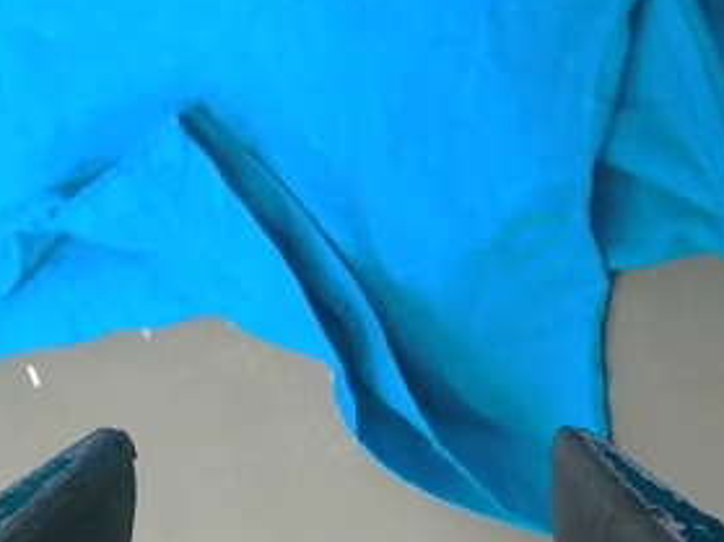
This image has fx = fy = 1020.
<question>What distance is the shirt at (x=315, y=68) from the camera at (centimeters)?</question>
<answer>about 26.8 cm</answer>
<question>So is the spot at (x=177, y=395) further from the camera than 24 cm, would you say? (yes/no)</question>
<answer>yes</answer>
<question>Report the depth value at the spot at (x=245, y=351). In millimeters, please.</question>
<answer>about 322 mm</answer>
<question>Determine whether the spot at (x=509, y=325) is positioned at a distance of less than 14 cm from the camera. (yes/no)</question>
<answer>no</answer>
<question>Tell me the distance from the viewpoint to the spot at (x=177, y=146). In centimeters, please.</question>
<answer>about 28.3 cm</answer>
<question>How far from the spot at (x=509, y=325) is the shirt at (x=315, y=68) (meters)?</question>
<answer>about 0.084 m</answer>
